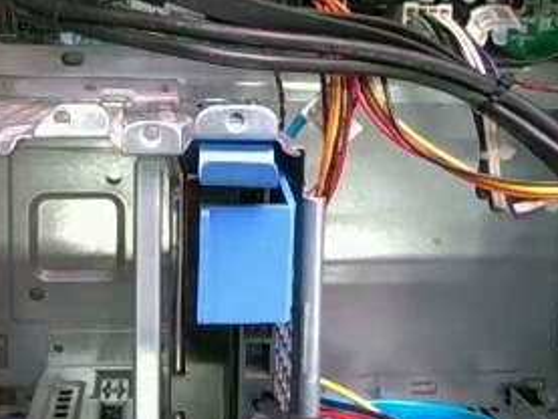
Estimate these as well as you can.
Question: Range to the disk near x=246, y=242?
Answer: 173mm

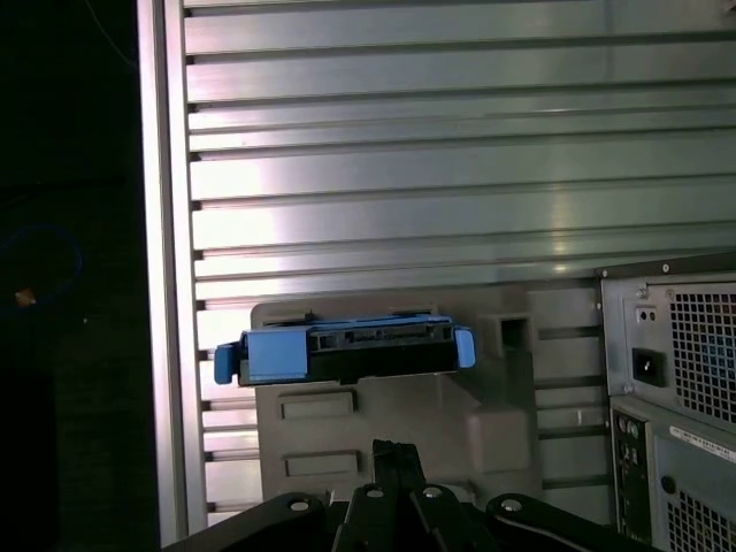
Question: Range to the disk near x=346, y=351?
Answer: 206mm

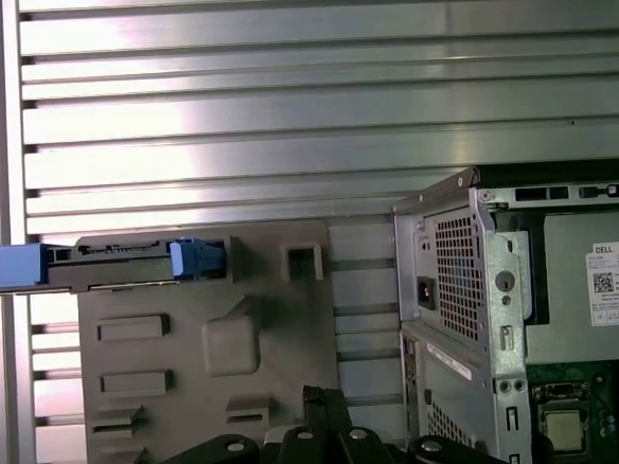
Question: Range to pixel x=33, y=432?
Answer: 350mm

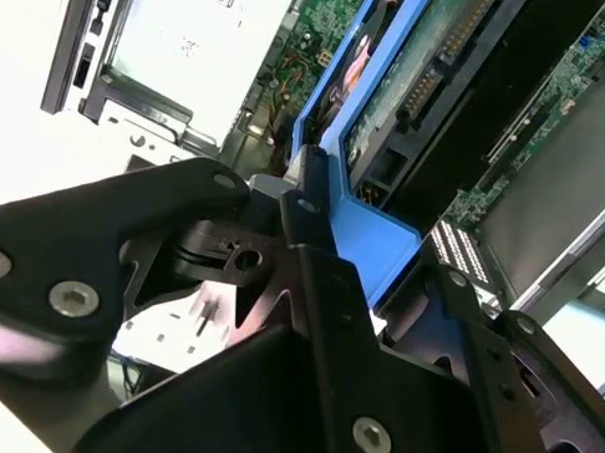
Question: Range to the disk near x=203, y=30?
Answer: 274mm

